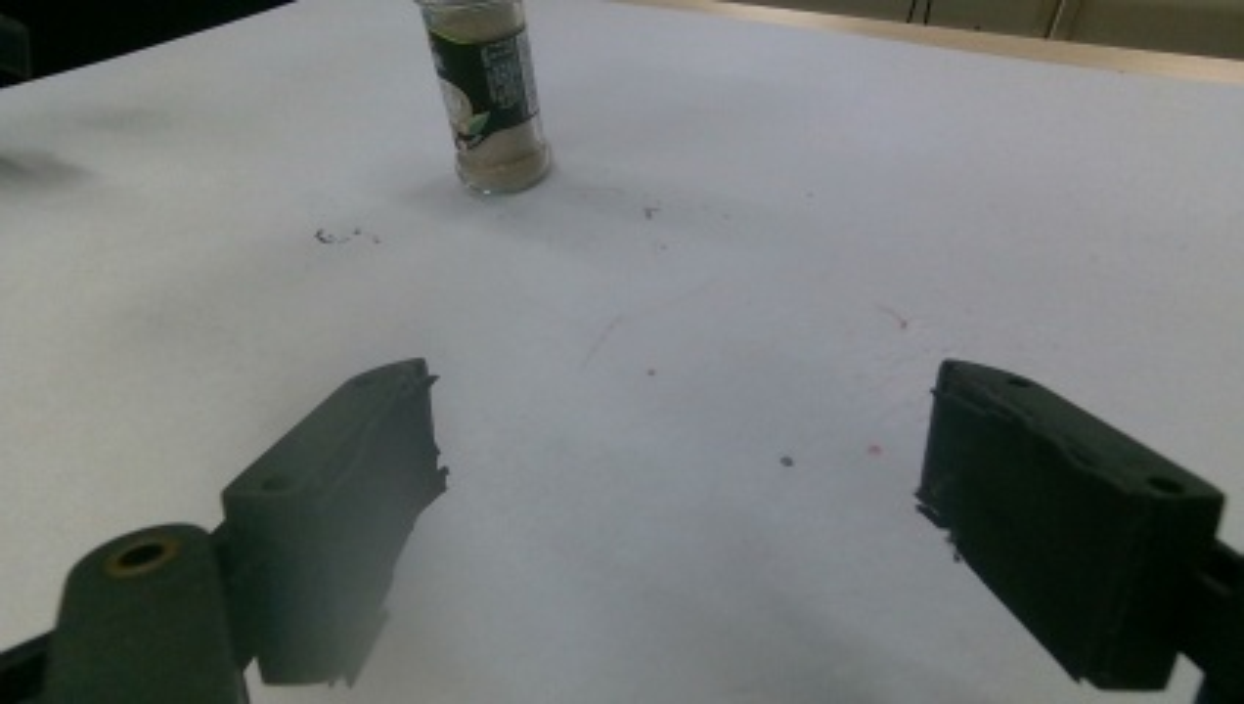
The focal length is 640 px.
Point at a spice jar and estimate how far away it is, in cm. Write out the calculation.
Pixel: (494, 115)
Edges: (444, 101), (533, 80)
Apparent size = sqrt((533 - 444)^2 + (101 - 80)^2) = 91 px
Real size ≈ 3.5 cm
Depth = focal length * real size / apparent size = 640 * 3.5 / 91 = 24.6 cm
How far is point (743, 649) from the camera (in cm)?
12.5
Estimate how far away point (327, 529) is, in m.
0.063
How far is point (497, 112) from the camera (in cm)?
24.5
